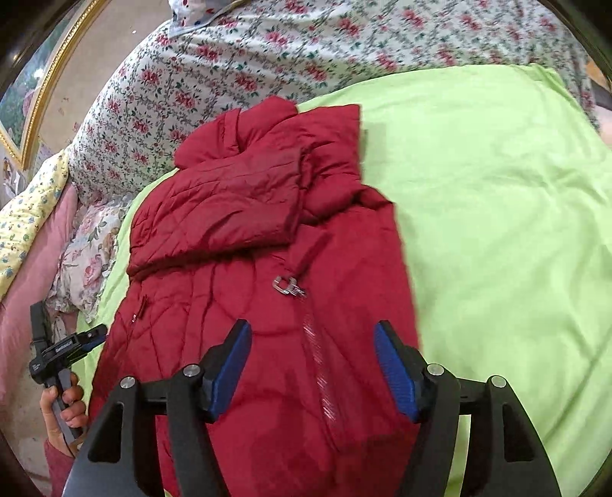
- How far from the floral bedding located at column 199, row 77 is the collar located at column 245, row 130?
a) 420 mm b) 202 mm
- b
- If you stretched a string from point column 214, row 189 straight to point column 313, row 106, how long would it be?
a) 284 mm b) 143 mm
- a
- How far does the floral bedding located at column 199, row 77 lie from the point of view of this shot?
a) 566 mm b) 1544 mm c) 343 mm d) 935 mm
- c
